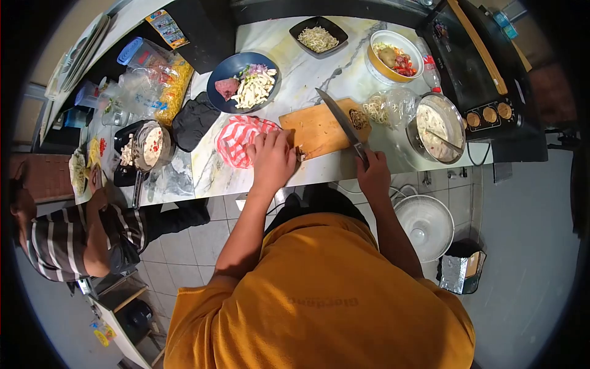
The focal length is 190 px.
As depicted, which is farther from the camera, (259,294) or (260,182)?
(260,182)

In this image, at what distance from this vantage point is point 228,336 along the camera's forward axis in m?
0.151

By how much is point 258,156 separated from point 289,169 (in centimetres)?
7.3

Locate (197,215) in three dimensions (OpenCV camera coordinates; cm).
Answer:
(-76.4, 19.5, 128.5)

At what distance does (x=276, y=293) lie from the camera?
21.4 centimetres

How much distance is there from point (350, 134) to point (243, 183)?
31.6 cm

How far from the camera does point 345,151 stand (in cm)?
48.5

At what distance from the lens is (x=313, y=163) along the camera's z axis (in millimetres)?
491

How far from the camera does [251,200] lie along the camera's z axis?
377mm

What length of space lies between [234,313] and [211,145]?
1.457 ft

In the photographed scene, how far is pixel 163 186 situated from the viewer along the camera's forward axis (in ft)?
1.635

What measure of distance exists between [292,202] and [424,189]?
1164 mm

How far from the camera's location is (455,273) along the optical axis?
46.24 inches

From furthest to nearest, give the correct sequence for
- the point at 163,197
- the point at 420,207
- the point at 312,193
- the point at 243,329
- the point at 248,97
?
the point at 312,193 > the point at 420,207 > the point at 163,197 > the point at 248,97 > the point at 243,329

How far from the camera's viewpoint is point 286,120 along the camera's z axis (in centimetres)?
47.3

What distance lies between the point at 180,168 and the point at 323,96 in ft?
1.541

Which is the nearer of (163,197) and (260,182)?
(260,182)

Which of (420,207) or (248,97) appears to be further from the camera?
(420,207)

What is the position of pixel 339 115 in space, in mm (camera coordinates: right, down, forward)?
(113, -200, 472)

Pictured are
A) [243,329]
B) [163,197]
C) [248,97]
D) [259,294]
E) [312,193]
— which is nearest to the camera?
[243,329]

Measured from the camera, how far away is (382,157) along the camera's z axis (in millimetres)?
433

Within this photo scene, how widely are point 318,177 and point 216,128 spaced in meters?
0.319

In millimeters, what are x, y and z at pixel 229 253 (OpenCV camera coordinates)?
(-140, 129, 355)
